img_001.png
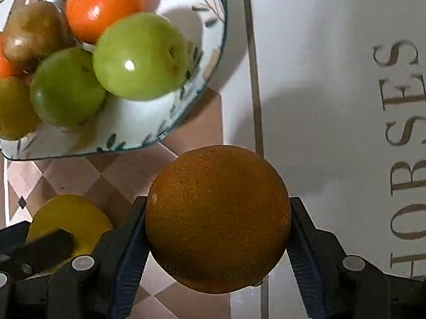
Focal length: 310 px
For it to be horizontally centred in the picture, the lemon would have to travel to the right.
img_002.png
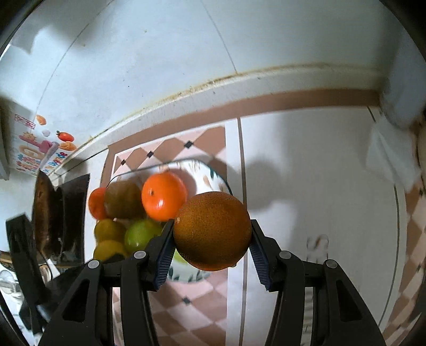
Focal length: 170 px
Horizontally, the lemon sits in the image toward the left.
